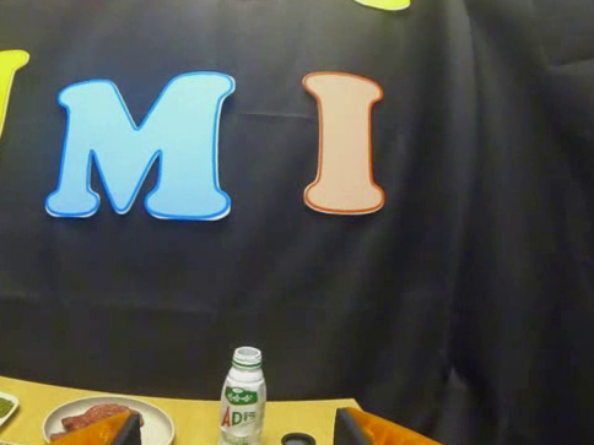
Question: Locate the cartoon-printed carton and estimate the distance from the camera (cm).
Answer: No cartoon-printed carton in view, so I can't say.

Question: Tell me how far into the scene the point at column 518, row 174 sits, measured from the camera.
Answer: about 71.3 cm

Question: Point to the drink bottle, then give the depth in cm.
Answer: column 241, row 403, 45.6 cm

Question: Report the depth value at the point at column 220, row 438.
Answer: about 47.8 cm

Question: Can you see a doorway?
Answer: no

